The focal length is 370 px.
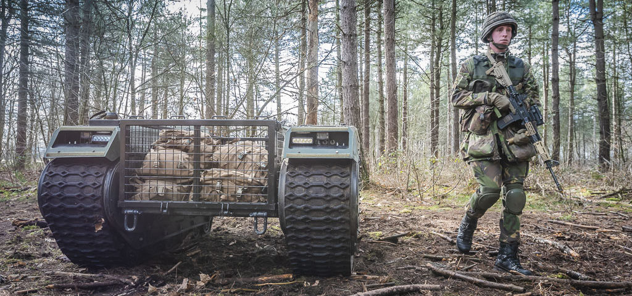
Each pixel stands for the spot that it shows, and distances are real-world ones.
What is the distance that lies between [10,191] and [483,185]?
371 inches

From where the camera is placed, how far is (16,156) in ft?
31.6

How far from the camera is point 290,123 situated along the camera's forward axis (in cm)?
673

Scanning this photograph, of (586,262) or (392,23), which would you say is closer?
(586,262)

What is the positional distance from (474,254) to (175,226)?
9.75ft

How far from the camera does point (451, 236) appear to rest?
4.23 metres

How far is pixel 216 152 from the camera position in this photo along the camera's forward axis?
2.96m

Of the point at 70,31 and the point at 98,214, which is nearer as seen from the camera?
the point at 98,214

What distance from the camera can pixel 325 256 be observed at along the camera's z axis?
255cm

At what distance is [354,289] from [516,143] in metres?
1.86

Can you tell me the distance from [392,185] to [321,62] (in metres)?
3.00

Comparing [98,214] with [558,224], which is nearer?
[98,214]

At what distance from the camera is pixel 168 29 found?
330 inches

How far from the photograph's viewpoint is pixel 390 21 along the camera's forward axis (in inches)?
379

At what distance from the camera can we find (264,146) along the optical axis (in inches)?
122

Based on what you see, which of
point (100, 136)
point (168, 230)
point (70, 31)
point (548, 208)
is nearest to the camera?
point (100, 136)

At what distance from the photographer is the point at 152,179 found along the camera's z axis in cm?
293

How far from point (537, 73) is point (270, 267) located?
31458mm

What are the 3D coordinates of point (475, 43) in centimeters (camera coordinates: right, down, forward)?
(902, -591, 2075)

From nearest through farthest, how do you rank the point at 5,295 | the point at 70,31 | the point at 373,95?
the point at 5,295, the point at 70,31, the point at 373,95

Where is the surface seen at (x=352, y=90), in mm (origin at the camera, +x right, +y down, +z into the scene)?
(682, -1079, 6938)

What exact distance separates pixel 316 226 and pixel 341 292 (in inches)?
19.0

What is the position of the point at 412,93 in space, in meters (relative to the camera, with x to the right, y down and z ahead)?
(7.92, -4.48, 30.11)
